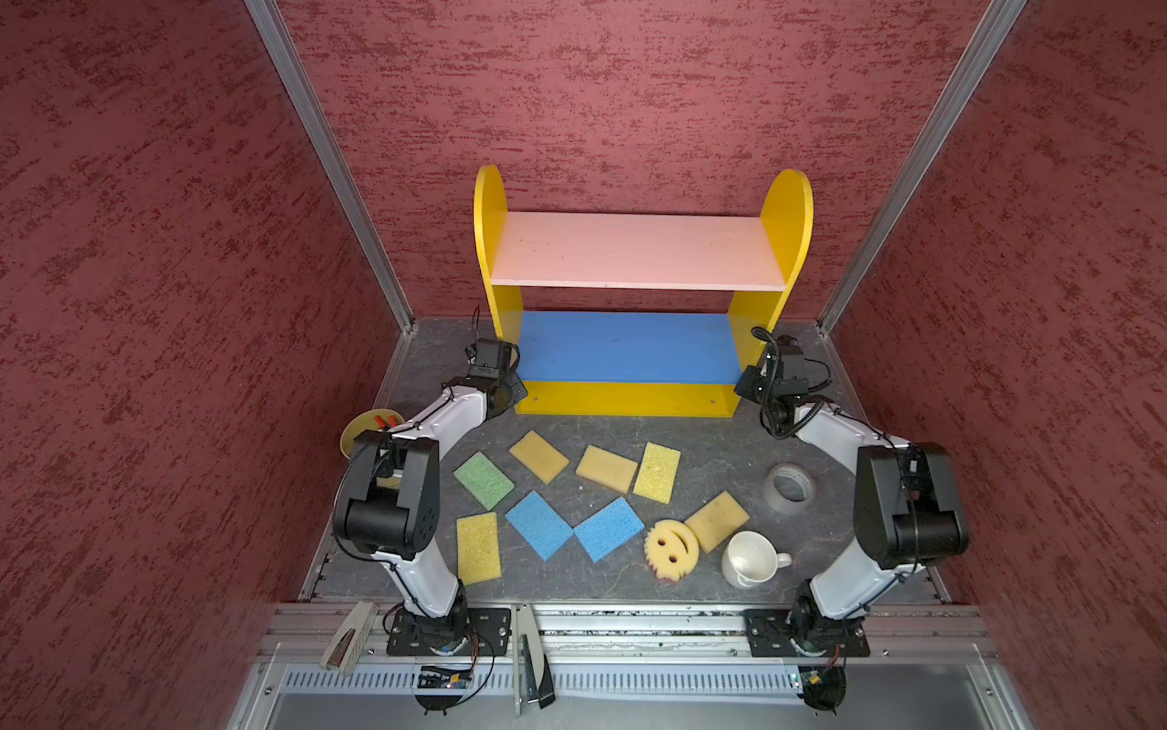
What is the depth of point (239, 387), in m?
0.69
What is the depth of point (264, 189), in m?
0.74
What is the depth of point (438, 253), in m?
1.10
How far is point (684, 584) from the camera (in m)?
0.81
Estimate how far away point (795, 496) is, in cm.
92.4
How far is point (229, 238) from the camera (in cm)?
67.2
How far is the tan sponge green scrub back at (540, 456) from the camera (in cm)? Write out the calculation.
Actual size ≈ 11.6 cm
Edge pixels: (522, 437), (559, 475)
Size in pixels = √((559 − 522)² + (475 − 437)²) = 53 px
Focal length ≈ 440 px
Distance from the camera = focal length × actual size ÷ size in pixels = 440 × 11.6 ÷ 53 = 96.3 cm
